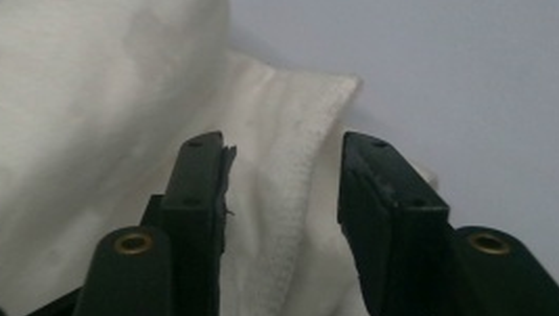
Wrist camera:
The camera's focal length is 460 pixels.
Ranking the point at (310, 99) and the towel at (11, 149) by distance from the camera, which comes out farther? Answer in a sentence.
Of the two, the point at (310, 99) and the towel at (11, 149), the farther is the point at (310, 99).
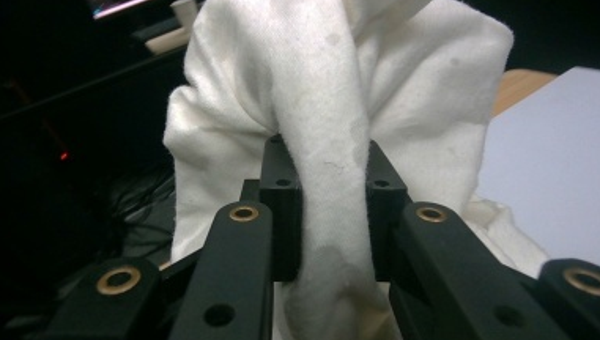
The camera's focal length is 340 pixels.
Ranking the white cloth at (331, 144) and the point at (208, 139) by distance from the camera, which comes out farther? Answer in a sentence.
Of the two, the white cloth at (331, 144) and the point at (208, 139), the farther is the point at (208, 139).
